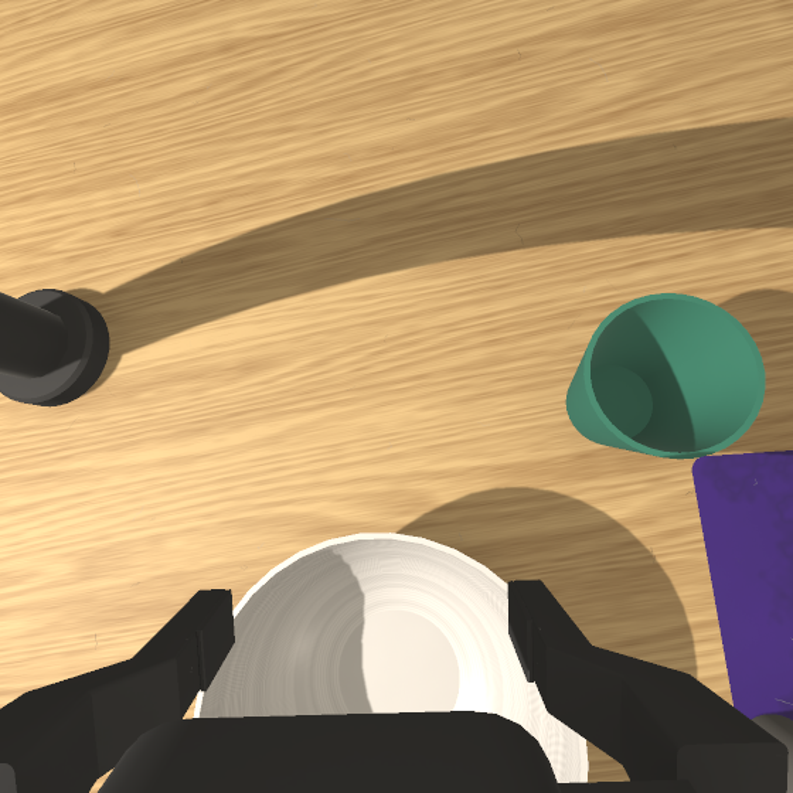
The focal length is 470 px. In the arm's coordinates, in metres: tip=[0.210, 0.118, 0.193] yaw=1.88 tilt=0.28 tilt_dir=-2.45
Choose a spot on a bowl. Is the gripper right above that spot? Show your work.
Bowl: pixel (383, 642)
Spot straight below the gripper: (413, 543)
Offset right in the picture ~ -0.028 m
Offset up in the picture ~ -0.069 m
Picture right, in the arm's axes = (cos(yaw), sin(yaw)) = (cos(1.88), sin(1.88)) = (-0.304, 0.953)
Picture up, in the arm's axes = (-sin(yaw), cos(yaw)) = (-0.953, -0.304)
Move = offset right * picture right + offset up * picture up = -0.028 * (-0.304, 0.953) + (-0.069) * (-0.953, -0.304) = (0.074, -0.006) m
Target = tip + move = (0.210, 0.118) + (0.074, -0.006) = (0.284, 0.112) m
Length of the move = sqrt(0.074**2 + (-0.006)**2) = 0.074 m
Lined up (within 0.02 m)? 0.074 >= 0.02, so no
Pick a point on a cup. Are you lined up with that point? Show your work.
Cup: pixel (667, 378)
Spot straight below the gripper: (413, 543)
Offset right in the picture ~ 0.155 m
Offset up in the picture ~ 0.089 m
Picture right, in the arm's axes = (cos(yaw), sin(yaw)) = (cos(1.88), sin(1.88)) = (-0.304, 0.953)
Picture up, in the arm's axes = (-sin(yaw), cos(yaw)) = (-0.953, -0.304)
Move = offset right * picture right + offset up * picture up = 0.155 * (-0.304, 0.953) + 0.089 * (-0.953, -0.304) = (-0.132, 0.121) m
Target = tip + move = (0.210, 0.118) + (-0.132, 0.121) = (0.078, 0.239) m
Length of the move = sqrt((-0.132)**2 + 0.121**2) = 0.179 m
Lined up (within 0.02 m)? 0.179 >= 0.02, so no
